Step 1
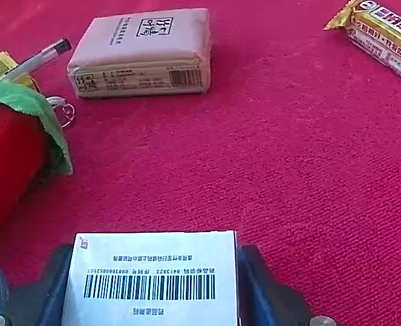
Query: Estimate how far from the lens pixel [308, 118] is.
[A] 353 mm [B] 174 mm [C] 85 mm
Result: [B]
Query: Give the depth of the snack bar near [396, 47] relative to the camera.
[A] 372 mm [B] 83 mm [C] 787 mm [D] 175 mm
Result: [D]
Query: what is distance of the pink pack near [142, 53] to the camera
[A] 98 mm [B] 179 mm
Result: [B]
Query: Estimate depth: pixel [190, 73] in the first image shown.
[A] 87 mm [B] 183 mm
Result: [B]
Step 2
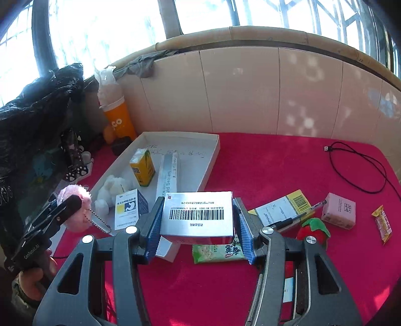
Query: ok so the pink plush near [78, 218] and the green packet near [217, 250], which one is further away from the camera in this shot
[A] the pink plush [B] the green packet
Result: [B]
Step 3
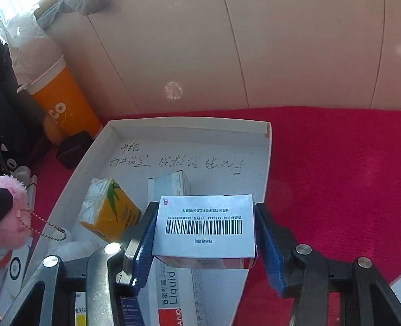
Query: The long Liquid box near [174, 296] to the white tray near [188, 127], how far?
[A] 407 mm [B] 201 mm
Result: [B]
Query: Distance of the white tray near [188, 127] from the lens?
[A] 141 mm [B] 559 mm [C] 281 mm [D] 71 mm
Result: [C]
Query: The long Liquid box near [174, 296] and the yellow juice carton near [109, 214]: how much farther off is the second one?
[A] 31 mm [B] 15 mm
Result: [A]
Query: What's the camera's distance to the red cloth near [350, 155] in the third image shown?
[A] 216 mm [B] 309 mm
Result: [A]
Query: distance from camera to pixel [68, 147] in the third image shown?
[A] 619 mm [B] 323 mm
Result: [B]
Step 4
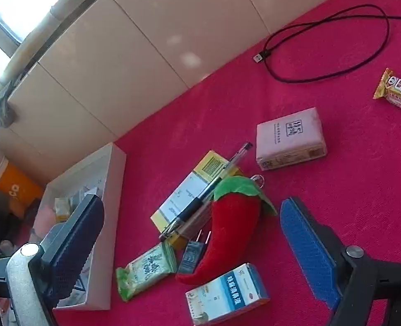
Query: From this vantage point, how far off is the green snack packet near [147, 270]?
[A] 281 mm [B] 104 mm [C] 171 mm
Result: [A]
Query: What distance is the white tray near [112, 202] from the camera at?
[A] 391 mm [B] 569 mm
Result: [A]
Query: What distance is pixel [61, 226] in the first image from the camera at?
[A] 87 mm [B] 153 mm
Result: [B]
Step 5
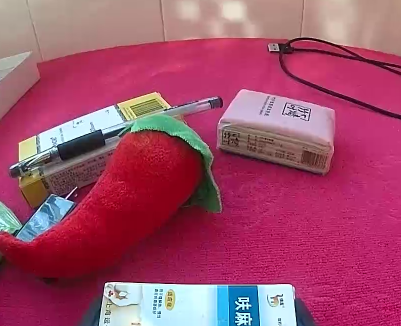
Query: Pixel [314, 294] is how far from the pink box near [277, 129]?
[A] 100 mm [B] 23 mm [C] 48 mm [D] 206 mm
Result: [A]
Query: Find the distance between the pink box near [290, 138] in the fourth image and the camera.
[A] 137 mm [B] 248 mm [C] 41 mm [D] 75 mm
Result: [B]
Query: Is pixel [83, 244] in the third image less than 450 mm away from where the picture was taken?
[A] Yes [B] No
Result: [A]
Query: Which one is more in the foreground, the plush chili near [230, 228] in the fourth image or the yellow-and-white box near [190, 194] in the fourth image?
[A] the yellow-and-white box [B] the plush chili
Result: [B]
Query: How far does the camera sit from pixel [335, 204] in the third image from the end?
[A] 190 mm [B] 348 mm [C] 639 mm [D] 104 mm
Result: [A]
